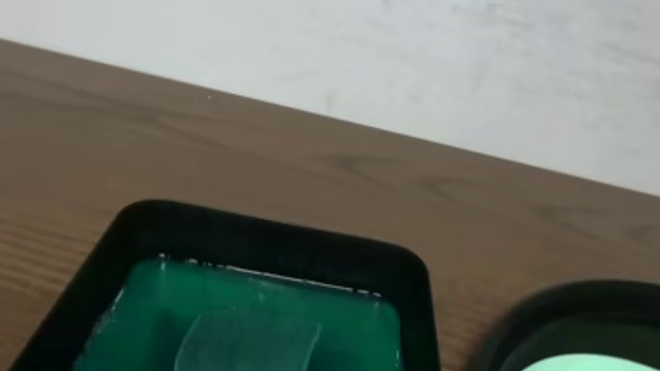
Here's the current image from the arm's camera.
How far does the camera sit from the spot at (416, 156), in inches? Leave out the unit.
22.5

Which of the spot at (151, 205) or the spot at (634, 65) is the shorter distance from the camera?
spot at (151, 205)

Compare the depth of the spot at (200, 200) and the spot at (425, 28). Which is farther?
spot at (425, 28)

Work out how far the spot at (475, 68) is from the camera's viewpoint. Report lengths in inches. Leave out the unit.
21.8

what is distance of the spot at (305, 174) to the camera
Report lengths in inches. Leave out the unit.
19.5

